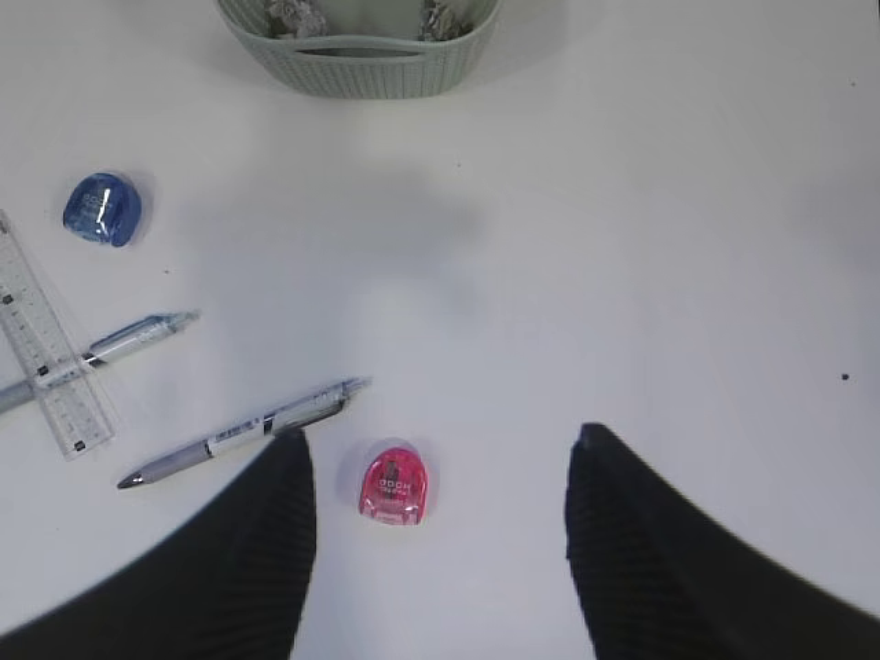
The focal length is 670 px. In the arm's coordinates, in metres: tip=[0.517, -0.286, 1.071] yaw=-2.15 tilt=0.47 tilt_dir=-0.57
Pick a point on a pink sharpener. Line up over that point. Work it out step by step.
Pink sharpener: pixel (395, 483)
Spot straight below the gripper: (430, 364)
Offset right in the picture ≈ -0.020 m
Offset up in the picture ≈ -0.064 m
Picture right, in the arm's axes = (cos(yaw), sin(yaw)) = (cos(-2.15), sin(-2.15)) = (-0.547, -0.837)
Picture up, in the arm's axes = (-sin(yaw), cos(yaw)) = (0.837, -0.547)
Move = offset right · picture right + offset up · picture up = -0.020 · (-0.547, -0.837) + (-0.064) · (0.837, -0.547) = (-0.043, 0.052) m
New position = tip + move = (0.517, -0.286) + (-0.043, 0.052) = (0.474, -0.234) m
Length of the move = √((-0.043)² + 0.052²) = 0.067 m
Lined up already (within 0.02 m)? 0.067 ≥ 0.02, so no
